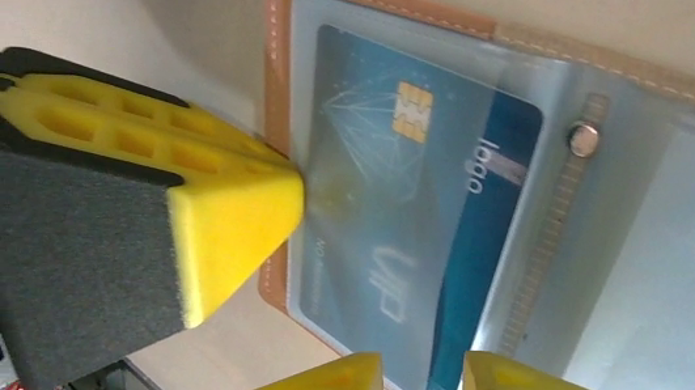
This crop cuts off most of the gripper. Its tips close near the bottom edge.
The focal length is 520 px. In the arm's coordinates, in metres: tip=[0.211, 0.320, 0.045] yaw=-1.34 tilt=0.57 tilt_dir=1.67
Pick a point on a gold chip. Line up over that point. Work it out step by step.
Gold chip: pixel (412, 111)
Going straight down, the gripper lands at: (482, 312)
Gap right in the image ≈ -0.020 m
Gap up in the image ≈ 0.042 m
Image right, in the arm's axes = (cos(yaw), sin(yaw)) = (cos(-1.34), sin(-1.34)) = (0.229, -0.973)
Image up, in the arm's axes = (-sin(yaw), cos(yaw)) = (0.973, 0.229)
Move = gap right · image right + gap up · image up = -0.020 · (0.229, -0.973) + 0.042 · (0.973, 0.229) = (0.036, 0.029) m
Target = tip + move = (0.211, 0.320) + (0.036, 0.029) = (0.247, 0.349) m
Distance to move = √(0.036² + 0.029²) = 0.046 m
Lined up already (within 0.02 m)? 0.046 ≥ 0.02, so no
